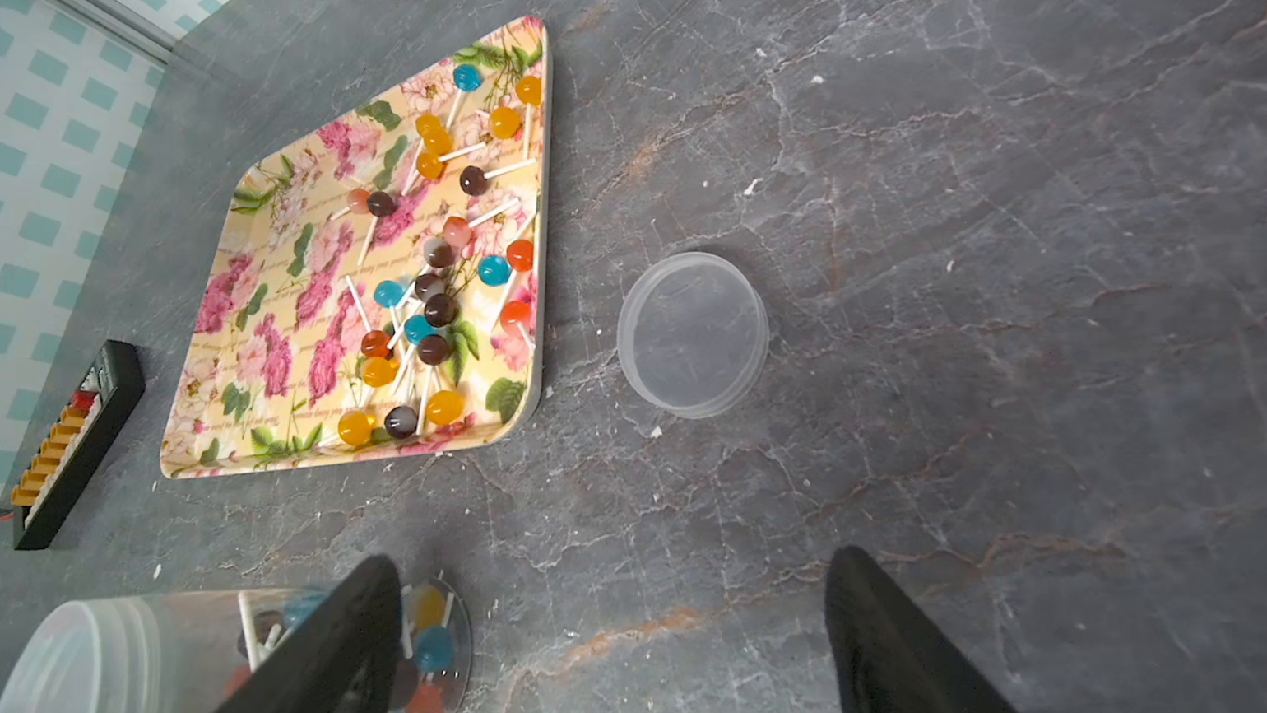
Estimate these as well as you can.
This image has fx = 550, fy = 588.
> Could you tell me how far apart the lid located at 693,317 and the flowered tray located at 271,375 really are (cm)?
Looks like 27.6 centimetres.
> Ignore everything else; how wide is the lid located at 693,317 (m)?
Around 0.058 metres, I'd say.
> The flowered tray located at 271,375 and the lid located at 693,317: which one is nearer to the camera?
The lid sits closer.
